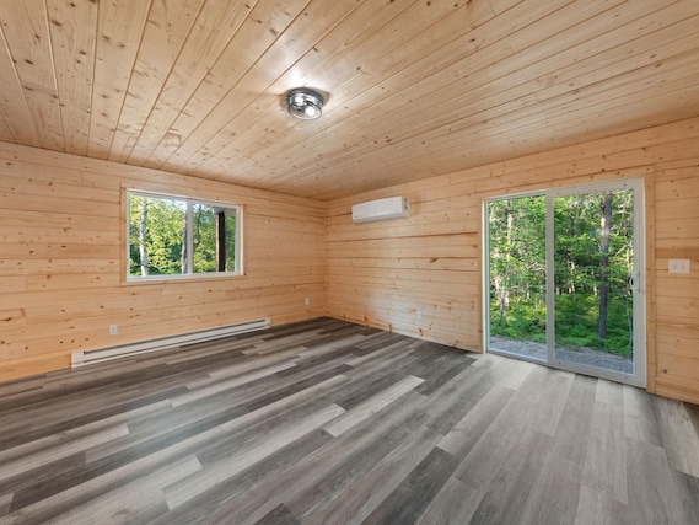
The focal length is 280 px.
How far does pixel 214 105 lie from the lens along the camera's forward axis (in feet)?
6.73

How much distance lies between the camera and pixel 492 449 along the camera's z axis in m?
1.78

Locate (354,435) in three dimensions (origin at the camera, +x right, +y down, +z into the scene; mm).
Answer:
(35, 1172, 1916)

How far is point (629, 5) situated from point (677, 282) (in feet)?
7.57

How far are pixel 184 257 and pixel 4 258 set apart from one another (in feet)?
5.26

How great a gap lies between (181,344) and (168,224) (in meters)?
1.64

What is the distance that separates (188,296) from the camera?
3.95m

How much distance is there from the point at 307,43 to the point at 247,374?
280cm

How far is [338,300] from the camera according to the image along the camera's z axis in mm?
5374

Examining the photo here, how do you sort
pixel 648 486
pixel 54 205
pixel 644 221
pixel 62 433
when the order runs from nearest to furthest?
pixel 648 486 → pixel 62 433 → pixel 644 221 → pixel 54 205

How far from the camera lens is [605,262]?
2759mm

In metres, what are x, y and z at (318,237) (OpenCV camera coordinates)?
(-0.59, -0.48, 5.52)

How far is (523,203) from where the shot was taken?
11.2ft

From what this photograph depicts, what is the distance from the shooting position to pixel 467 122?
7.65 ft

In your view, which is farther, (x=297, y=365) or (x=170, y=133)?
(x=297, y=365)

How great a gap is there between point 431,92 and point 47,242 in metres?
4.00

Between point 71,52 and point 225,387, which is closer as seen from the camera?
point 71,52

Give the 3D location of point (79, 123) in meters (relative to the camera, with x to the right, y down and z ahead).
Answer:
(-2.26, -1.16, 2.39)

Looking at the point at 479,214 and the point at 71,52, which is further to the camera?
the point at 479,214

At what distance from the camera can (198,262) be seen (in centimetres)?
415

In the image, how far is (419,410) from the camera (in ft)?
7.31

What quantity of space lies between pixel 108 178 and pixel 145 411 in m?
2.70

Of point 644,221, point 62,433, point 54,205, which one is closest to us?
point 62,433
